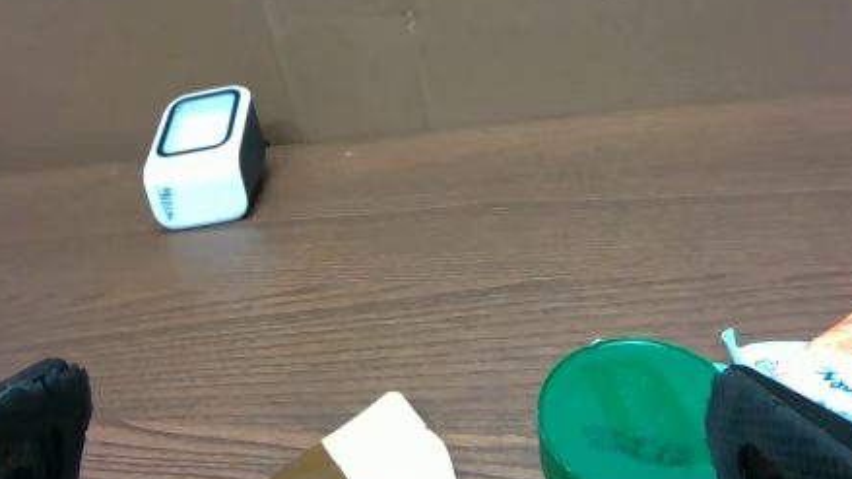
Relative to the jar lid, the scanner is on the left in the image.
In distance from the camera, the scanner compared with the jar lid is farther.
The vertical direction in the picture that takes the jar lid to the scanner is up.
